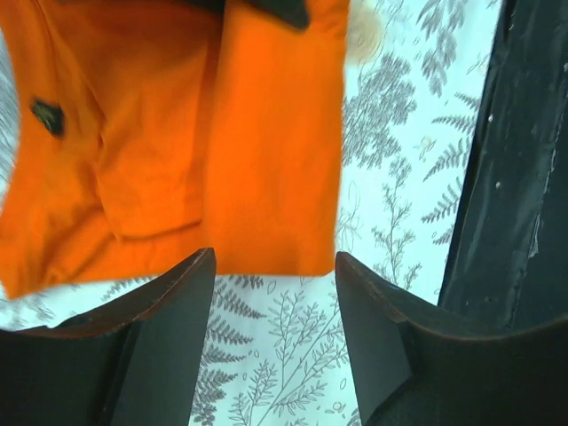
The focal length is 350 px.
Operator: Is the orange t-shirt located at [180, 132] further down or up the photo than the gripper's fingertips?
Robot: Up.
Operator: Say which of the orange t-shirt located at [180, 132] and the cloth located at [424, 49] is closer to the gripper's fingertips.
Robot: The orange t-shirt.
